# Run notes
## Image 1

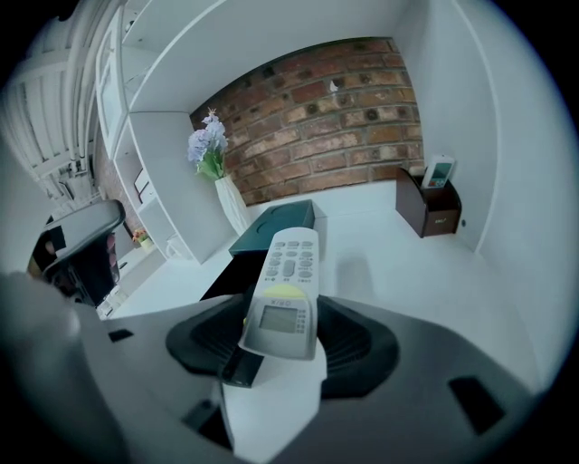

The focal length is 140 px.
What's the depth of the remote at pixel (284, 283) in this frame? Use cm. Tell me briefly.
Estimated at 9.9 cm.
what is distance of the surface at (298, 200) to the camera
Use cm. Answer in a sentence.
I'd estimate 43.0 cm.
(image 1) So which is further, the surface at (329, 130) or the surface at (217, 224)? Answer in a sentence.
It would be the surface at (217, 224).
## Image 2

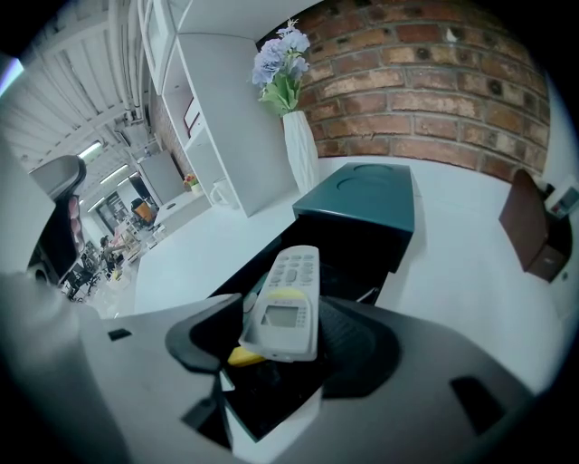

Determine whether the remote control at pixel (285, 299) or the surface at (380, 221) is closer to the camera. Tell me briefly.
The remote control at pixel (285, 299).
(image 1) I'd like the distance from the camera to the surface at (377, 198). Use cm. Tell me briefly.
Roughly 34.7 cm.
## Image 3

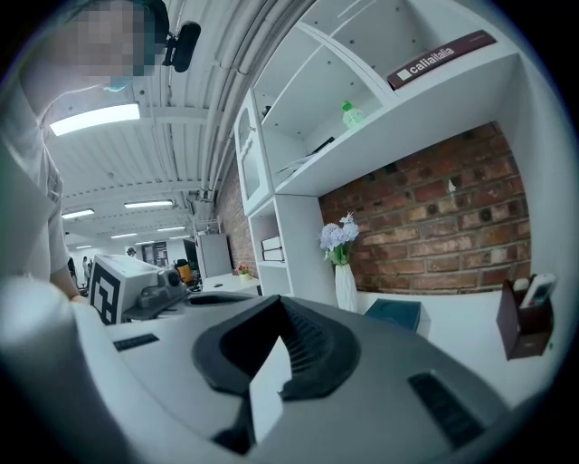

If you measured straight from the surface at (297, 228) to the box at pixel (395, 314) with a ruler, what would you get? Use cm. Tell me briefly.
Looks like 41.7 cm.
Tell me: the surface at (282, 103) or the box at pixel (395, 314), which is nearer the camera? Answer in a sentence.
The box at pixel (395, 314) is in front.
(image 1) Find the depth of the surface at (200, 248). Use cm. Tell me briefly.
40.6 cm or so.
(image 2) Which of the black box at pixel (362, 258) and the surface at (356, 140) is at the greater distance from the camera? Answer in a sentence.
The surface at (356, 140) is further away.
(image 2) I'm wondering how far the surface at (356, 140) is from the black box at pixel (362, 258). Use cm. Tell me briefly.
About 35.9 cm, straight-line.
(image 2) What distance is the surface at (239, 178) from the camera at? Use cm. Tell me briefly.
31.5 cm from the camera.
